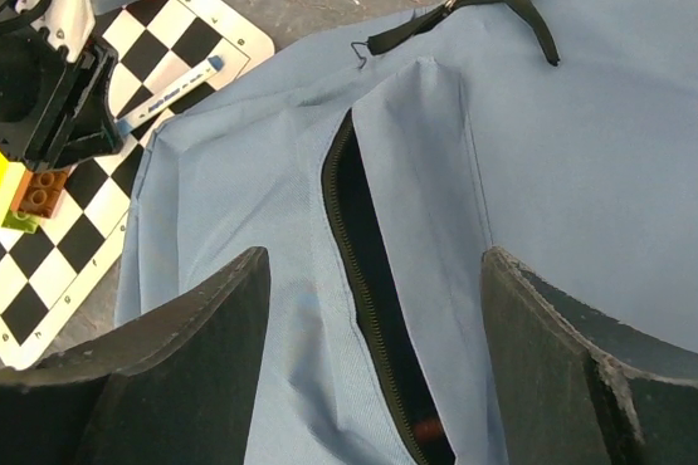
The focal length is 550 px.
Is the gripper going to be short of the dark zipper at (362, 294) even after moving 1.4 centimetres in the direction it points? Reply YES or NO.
YES.
